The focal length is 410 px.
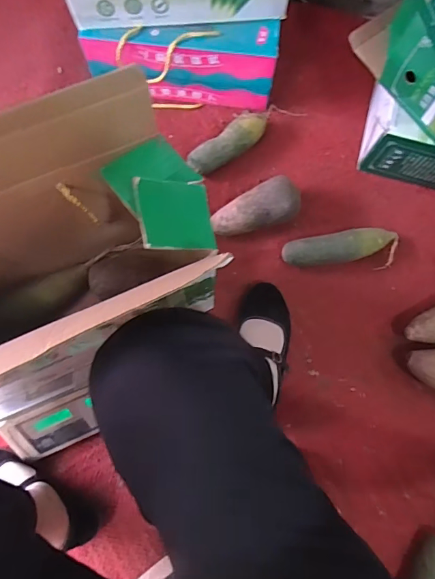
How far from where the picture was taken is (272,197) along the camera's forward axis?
27.79 inches

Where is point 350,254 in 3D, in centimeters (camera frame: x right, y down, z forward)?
(22.6, -6.0, 69.3)

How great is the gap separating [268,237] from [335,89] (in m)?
0.360

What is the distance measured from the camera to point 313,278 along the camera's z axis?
2.428 ft

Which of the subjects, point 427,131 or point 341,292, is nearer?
point 427,131

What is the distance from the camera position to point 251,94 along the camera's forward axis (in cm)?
75.9

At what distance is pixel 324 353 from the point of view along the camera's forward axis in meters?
0.713

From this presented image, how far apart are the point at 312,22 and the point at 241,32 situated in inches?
9.12

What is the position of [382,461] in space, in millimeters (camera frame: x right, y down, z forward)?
(276, 288, 680)

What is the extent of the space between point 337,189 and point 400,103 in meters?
0.179

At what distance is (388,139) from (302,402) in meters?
0.460

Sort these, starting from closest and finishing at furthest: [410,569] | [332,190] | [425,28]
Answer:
[425,28]
[410,569]
[332,190]

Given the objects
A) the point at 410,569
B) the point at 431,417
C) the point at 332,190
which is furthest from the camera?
the point at 332,190

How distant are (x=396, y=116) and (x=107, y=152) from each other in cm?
50.6

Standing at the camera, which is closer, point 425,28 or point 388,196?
point 425,28

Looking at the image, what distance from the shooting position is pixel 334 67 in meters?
0.833

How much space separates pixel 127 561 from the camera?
0.641 m

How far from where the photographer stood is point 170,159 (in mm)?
384

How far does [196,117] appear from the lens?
80.1cm

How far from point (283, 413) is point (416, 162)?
1.611 ft

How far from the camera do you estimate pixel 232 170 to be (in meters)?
0.772

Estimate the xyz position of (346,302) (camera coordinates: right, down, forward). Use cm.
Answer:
(23.4, 2.3, 73.8)
